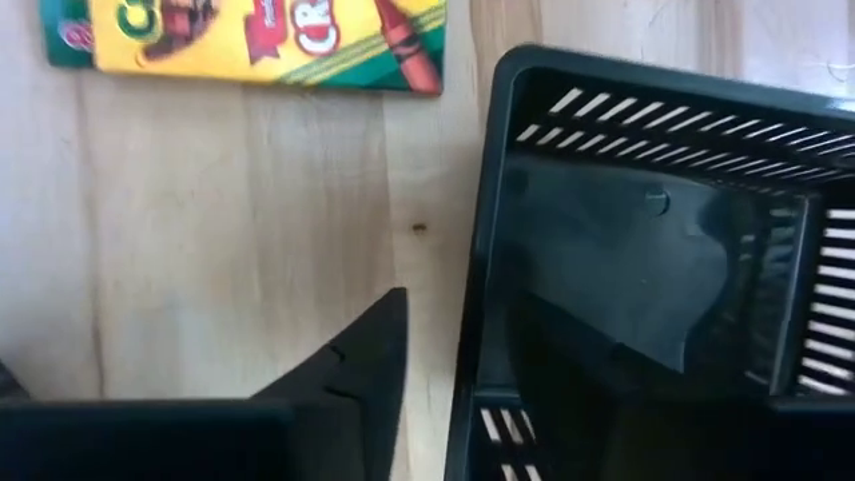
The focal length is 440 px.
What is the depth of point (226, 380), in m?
0.142
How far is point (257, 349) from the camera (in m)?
0.143
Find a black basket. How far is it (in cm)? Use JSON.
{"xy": [665, 215], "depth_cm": 15.5}
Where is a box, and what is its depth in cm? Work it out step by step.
Position in the image: (364, 44)
Endpoints: (95, 47), (442, 47)
Apparent span = 442 - 95 = 347 px
Physical span ≈ 9.6 cm
Depth = focal length * physical span / apparent span = 440 * 9.6 / 347 = 12.2 cm
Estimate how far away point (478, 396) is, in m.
0.153
